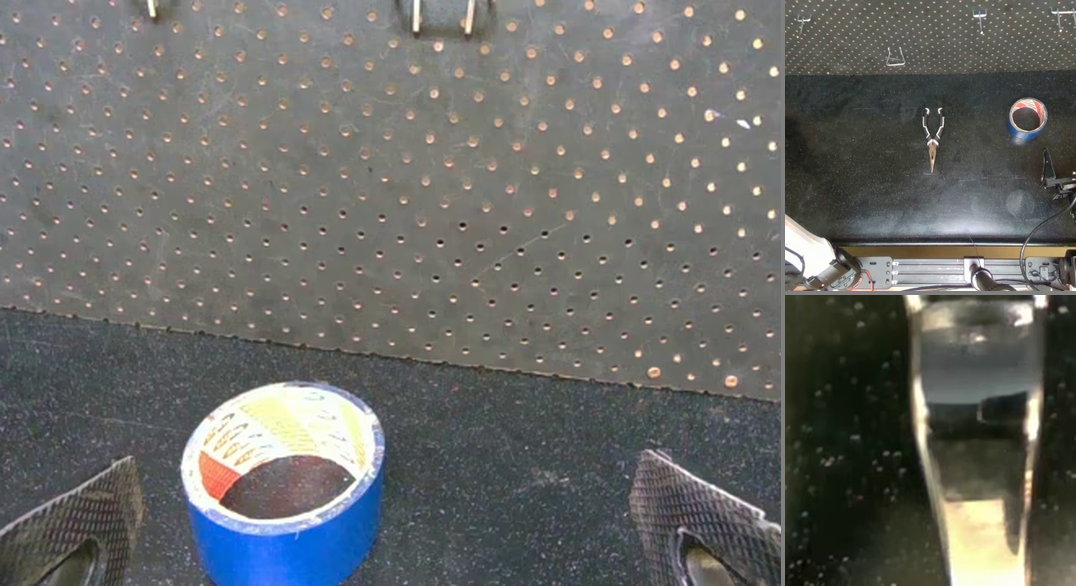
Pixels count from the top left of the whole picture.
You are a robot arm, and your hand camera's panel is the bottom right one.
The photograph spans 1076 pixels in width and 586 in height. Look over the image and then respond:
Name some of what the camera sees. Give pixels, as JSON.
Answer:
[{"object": "wrench", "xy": [981, 480]}]

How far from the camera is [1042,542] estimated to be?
0.089 metres

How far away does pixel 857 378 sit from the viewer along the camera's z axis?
3.25 inches

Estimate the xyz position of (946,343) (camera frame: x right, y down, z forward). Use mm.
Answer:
(2, -13, 76)

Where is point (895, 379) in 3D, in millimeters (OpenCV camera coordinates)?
(-5, -9, 82)

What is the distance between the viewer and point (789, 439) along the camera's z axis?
8.8 centimetres

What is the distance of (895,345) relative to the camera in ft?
0.261

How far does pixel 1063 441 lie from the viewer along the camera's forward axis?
81 mm

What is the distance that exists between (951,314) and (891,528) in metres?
0.036

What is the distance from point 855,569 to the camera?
96mm

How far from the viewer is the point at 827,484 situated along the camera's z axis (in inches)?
3.55

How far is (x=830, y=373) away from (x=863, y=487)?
19 mm

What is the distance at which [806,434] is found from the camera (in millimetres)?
87

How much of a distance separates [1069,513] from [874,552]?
0.033m

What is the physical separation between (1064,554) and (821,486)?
0.040 m
